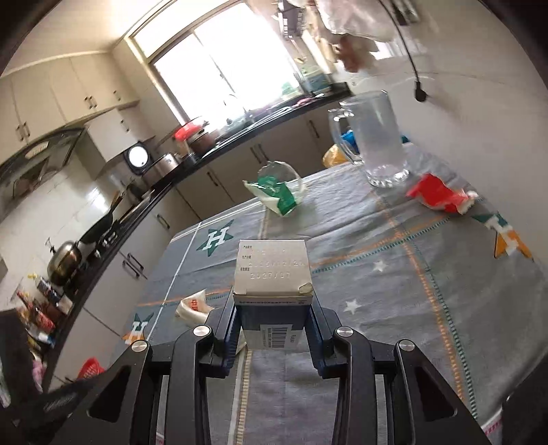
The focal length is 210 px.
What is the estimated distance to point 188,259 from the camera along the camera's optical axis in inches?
17.57

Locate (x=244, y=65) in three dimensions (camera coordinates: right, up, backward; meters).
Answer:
(-0.223, 1.493, -1.370)

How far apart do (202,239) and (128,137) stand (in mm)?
1581

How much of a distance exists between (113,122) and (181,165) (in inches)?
30.60

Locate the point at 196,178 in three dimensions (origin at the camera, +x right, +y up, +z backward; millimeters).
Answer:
(-554, 438, -1468)

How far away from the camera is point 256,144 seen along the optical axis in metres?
1.284

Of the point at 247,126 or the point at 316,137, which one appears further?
the point at 247,126

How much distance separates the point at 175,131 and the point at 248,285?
2137 millimetres

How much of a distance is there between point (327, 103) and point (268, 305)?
1329 mm

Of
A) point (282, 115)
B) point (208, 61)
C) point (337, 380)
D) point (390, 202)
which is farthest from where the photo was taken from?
point (208, 61)

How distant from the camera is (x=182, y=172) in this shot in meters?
1.491

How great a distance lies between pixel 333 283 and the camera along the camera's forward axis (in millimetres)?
228

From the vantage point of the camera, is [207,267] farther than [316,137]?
No

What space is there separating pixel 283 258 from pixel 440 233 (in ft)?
0.709

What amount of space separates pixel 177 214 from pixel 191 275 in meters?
1.225

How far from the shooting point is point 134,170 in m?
1.428

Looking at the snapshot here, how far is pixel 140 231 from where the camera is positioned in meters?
1.119

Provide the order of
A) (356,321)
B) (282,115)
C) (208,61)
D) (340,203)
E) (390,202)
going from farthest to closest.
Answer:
1. (208,61)
2. (282,115)
3. (340,203)
4. (390,202)
5. (356,321)

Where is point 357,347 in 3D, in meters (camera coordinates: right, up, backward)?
(0.033, -0.042, -0.066)

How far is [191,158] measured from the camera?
140.7 centimetres

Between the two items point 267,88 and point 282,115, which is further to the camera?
point 267,88

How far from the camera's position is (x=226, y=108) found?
163.1cm

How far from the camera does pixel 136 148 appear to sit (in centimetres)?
144.1
